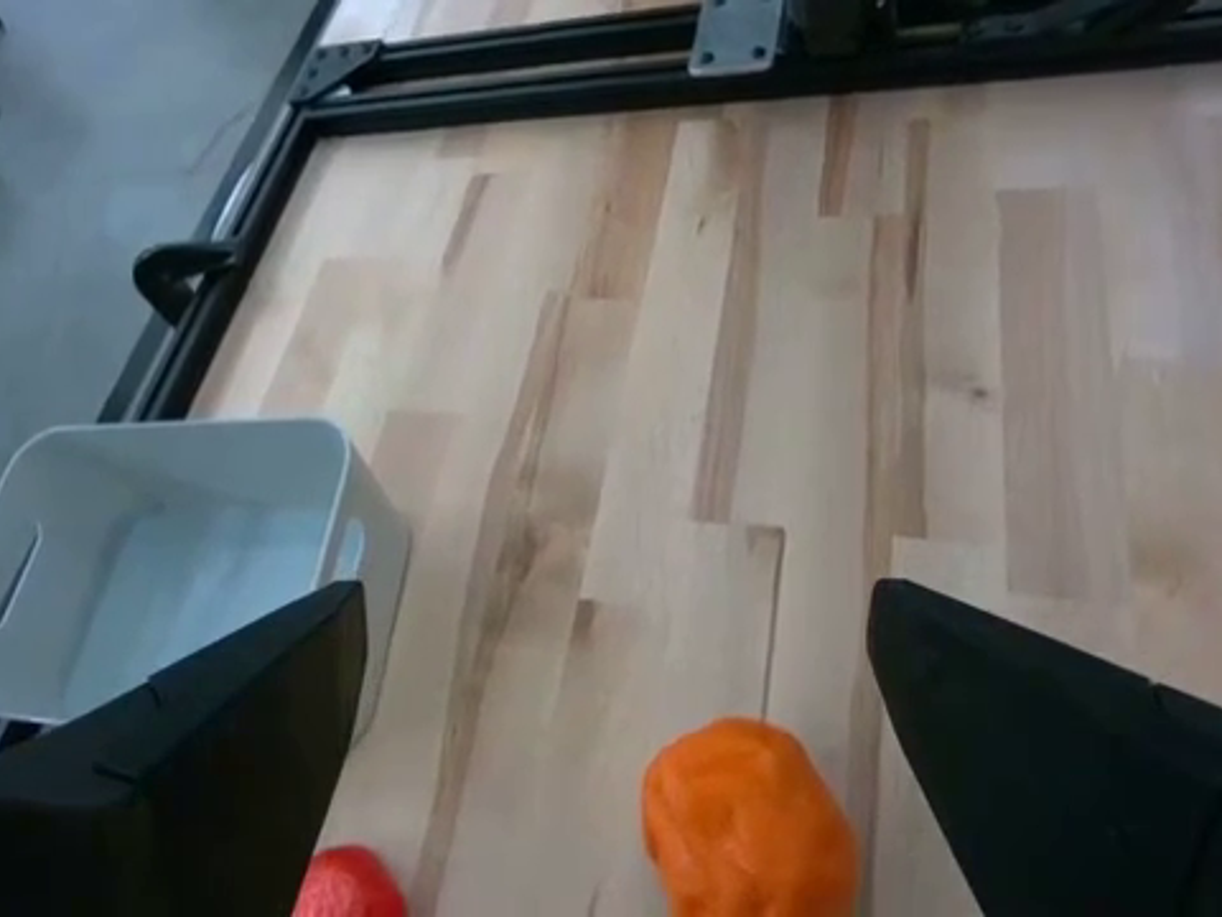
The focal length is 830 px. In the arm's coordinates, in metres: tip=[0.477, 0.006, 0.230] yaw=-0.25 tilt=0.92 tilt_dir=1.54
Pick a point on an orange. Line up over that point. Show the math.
Orange: at (749, 813)
Spot straight below the gripper: (739, 810)
Error right in the picture ≈ 0.003 m
Error up in the picture ≈ -0.001 m
Picture right, in the arm's axes = (cos(yaw), sin(yaw)) = (cos(-0.25), sin(-0.25)) = (0.969, -0.247)
Picture up, in the arm's axes = (-sin(yaw), cos(yaw)) = (0.247, 0.969)
Move = error right × picture right + error up × picture up = 0.003 × (0.969, -0.247) + (-0.001) × (0.247, 0.969) = (0.003, -0.002) m
New position = tip + move = (0.477, 0.006) + (0.003, -0.002) = (0.480, 0.004) m
Length of the move = √(0.003² + (-0.002)²) = 0.004 m
Lined up to begin with (within 0.02 m)? 0.004 < 0.02, so yes
